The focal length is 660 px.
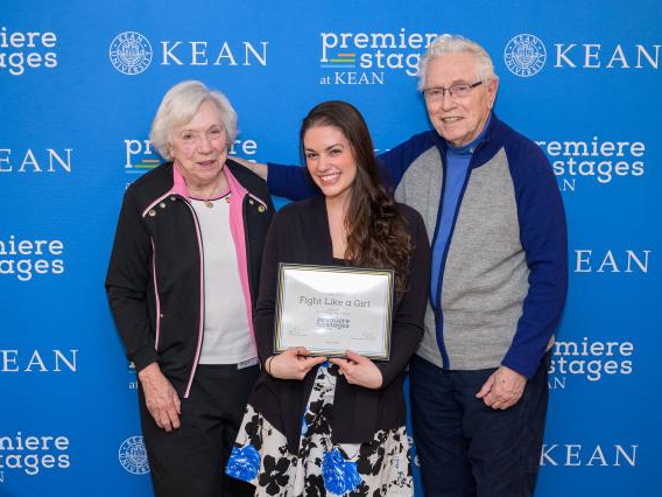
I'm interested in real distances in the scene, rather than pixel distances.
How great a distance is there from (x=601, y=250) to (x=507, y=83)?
767 millimetres

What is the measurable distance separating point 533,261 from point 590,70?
0.97 meters

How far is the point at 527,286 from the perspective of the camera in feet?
6.93

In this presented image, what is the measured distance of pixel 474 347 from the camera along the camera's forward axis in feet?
6.90

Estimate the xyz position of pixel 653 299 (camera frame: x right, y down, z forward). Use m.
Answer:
(1.30, 0.21, 2.69)

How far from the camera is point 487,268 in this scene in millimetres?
2067

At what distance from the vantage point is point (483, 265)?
81.1 inches

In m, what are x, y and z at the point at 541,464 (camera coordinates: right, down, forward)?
(0.89, 0.91, 2.79)

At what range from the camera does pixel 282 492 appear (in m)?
1.96

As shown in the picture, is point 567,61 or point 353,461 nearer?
point 353,461

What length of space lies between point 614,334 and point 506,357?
35.9 inches

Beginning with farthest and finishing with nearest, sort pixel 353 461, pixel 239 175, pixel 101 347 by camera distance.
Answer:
pixel 101 347, pixel 239 175, pixel 353 461

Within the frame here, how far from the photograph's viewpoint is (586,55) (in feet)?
8.38

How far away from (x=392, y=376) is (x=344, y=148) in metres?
0.67

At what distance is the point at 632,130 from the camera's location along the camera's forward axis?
2601mm

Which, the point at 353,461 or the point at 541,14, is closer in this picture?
the point at 353,461

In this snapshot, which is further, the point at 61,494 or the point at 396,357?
the point at 61,494

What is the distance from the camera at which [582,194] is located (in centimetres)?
264

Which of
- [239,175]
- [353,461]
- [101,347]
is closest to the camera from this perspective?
[353,461]

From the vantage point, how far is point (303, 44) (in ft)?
8.31

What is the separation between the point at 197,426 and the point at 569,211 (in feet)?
5.38

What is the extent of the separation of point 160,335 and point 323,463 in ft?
2.26

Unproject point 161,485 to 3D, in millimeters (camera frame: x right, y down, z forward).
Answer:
(-568, 794, 2206)
